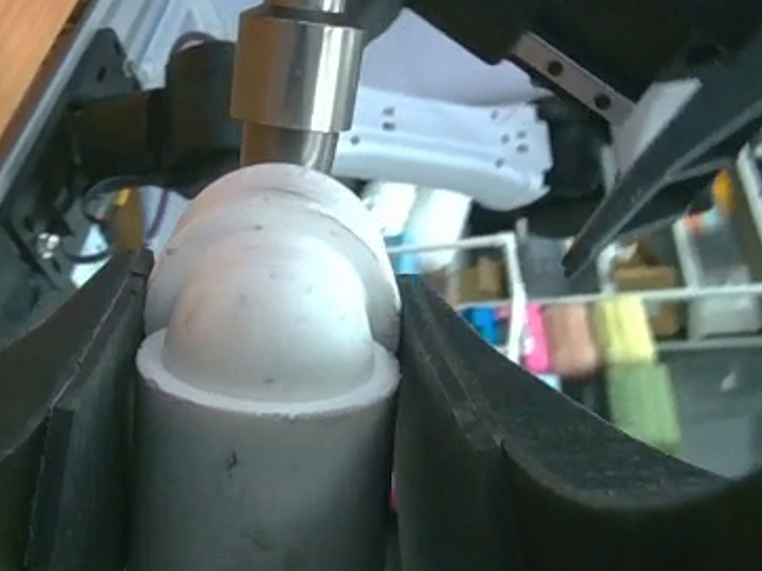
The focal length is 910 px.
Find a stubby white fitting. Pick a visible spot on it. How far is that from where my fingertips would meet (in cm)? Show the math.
Where the fingertips would meet: pixel (273, 274), depth ≈ 14.9 cm
Stubby white fitting: pixel (270, 304), depth ≈ 11.0 cm
Forward = object depth - fingertip depth = 11.0 - 14.9 = -3.9 cm
Right of the fingertips ≈ 0.0 cm
Down from the fingertips ≈ -0.1 cm
Total distance = √(forward² + right² + down²) = √((-3.9)² + 0.0² + (-0.1)²) = 3.9 cm
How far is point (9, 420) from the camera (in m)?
0.08
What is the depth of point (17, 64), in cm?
55.0
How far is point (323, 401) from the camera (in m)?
0.11
